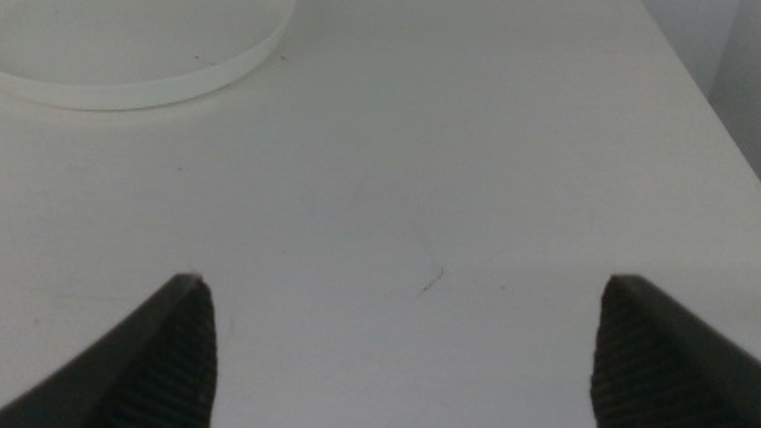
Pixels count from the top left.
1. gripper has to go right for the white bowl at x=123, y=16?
no
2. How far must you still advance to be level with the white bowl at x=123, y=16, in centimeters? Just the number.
36.0
